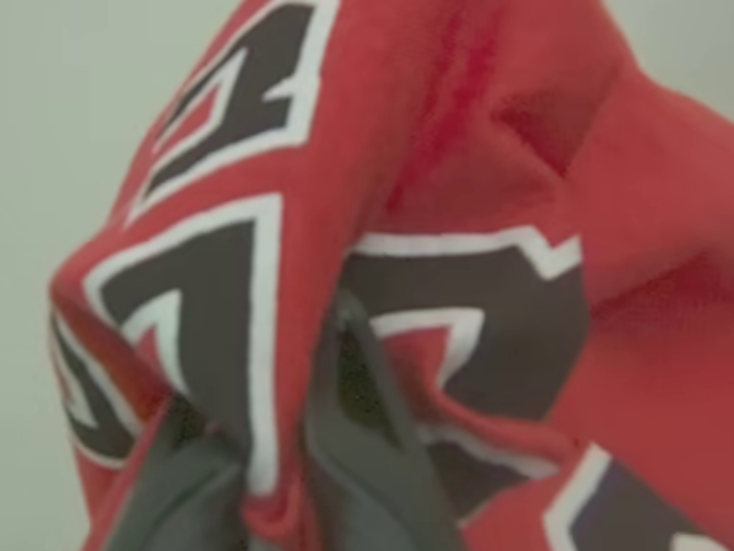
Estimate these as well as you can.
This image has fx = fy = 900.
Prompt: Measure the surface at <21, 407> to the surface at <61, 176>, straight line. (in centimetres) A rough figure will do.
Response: 11 cm

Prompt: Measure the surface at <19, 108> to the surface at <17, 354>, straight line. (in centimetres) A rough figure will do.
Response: 11 cm

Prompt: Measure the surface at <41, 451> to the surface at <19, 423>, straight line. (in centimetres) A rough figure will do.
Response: 2 cm

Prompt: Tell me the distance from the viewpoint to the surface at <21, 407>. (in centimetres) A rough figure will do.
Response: 40 cm

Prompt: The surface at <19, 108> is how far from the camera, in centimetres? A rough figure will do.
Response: 39 cm

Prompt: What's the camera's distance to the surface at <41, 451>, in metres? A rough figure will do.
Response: 0.41 m

